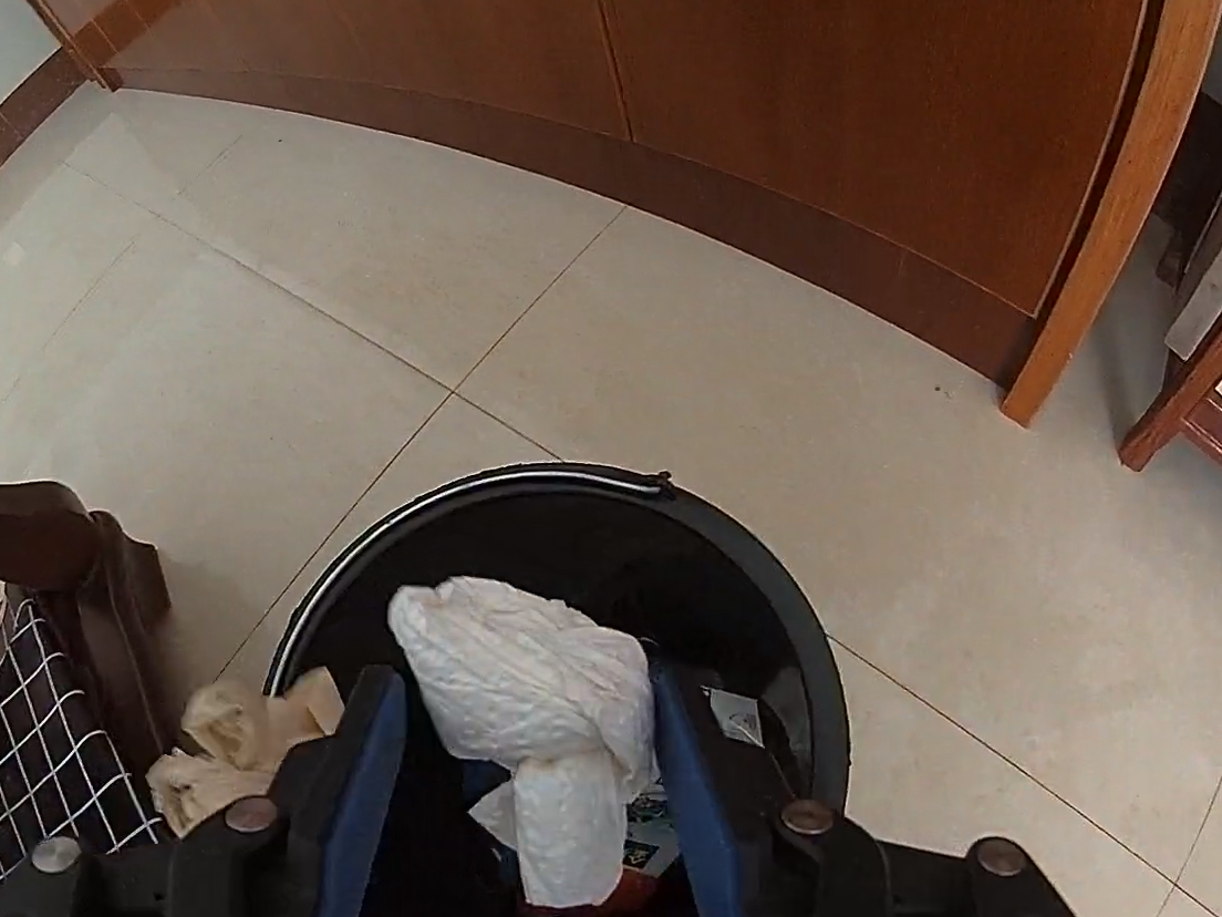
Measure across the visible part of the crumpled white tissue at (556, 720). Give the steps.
Actual size ~ 3.1 cm
Opposite edges: (471, 759), (650, 678)
Apparent size = sqrt((650 - 471)**2 + (759 - 678)**2) = 196 px
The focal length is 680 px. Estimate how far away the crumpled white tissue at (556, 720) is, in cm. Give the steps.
Distance from the camera = focal length * actual size / apparent size = 680 * 3.1 / 196 = 10.8 cm
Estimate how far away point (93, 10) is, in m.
1.018
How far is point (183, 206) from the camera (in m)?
0.955
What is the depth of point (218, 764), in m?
0.148
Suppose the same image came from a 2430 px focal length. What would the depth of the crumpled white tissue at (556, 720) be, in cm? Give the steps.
Distance from the camera = focal length * actual size / apparent size = 2430 * 3.1 / 196 = 38.4 cm
